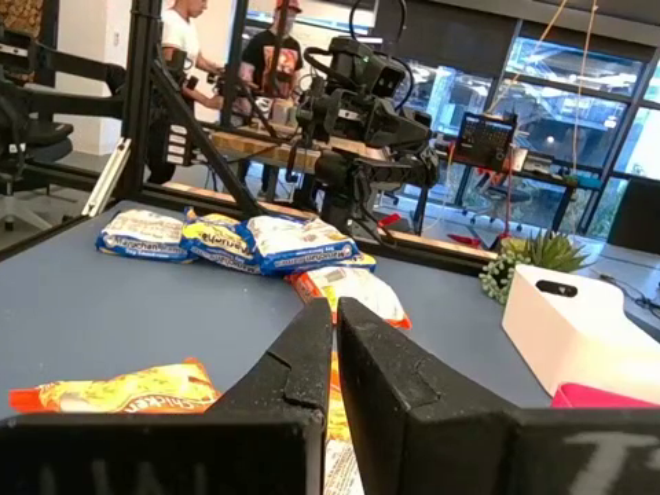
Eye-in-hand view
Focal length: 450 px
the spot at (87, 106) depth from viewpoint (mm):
759
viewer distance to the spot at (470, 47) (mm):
4177
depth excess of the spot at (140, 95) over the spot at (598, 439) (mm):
666
